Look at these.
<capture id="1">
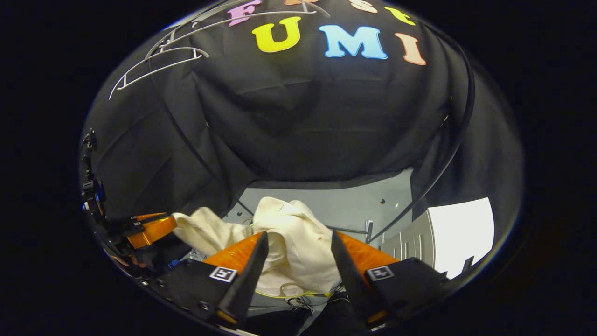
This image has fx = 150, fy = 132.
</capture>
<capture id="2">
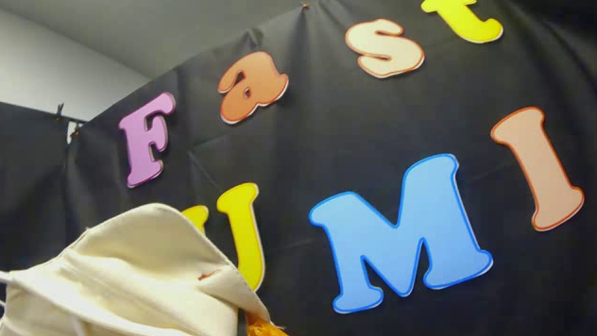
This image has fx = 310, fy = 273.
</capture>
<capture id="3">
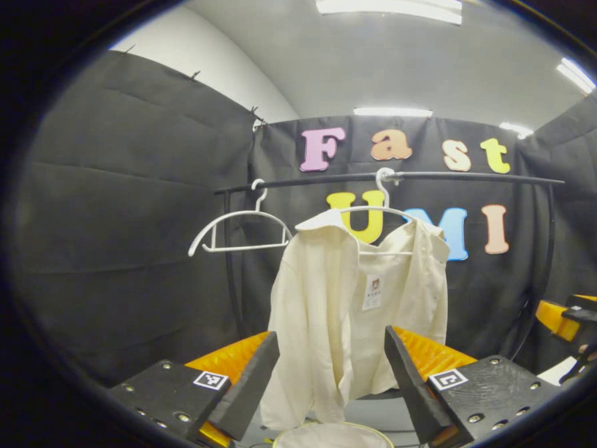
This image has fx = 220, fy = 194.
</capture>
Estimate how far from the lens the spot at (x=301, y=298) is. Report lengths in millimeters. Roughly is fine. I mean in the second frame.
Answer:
587 mm
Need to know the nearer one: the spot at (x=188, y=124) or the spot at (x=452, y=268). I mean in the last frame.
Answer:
The spot at (x=452, y=268)
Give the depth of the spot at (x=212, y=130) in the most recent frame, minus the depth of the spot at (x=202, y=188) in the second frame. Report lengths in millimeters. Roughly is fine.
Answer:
361 mm
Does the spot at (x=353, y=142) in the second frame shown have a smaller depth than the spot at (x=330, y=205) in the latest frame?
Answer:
Yes
